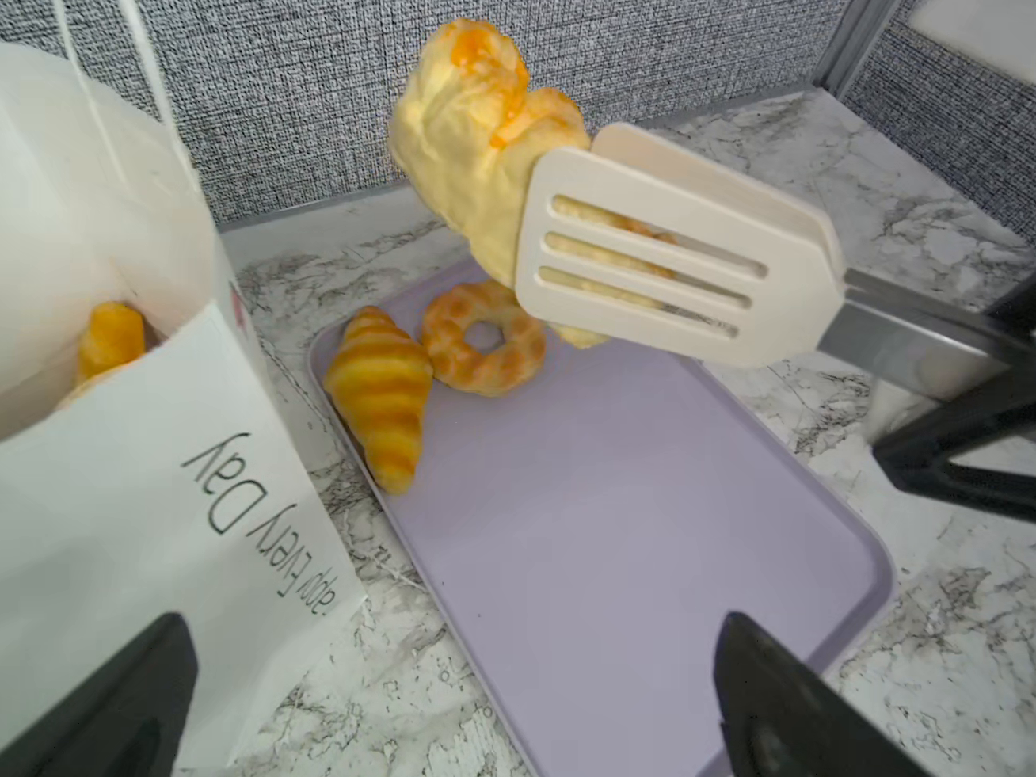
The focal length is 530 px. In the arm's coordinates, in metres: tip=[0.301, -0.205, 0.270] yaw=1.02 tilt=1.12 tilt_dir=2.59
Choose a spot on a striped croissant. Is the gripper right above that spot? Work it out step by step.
Striped croissant: at (380, 396)
Going straight down, the gripper lands at: (440, 735)
Error right in the picture ≈ -0.043 m
Error up in the picture ≈ 0.184 m
Picture right, in the arm's axes = (cos(yaw), sin(yaw)) = (cos(1.02), sin(1.02)) = (0.523, 0.852)
Picture up, in the arm's axes = (-sin(yaw), cos(yaw)) = (-0.852, 0.523)
Move = error right × picture right + error up × picture up = -0.043 × (0.523, 0.852) + 0.184 × (-0.852, 0.523) = (-0.179, 0.060) m
Target = tip + move = (0.301, -0.205) + (-0.179, 0.060) = (0.122, -0.145) m
Length of the move = √((-0.179)² + 0.060²) = 0.189 m
Lined up (within 0.02 m)? 0.189 ≥ 0.02, so no
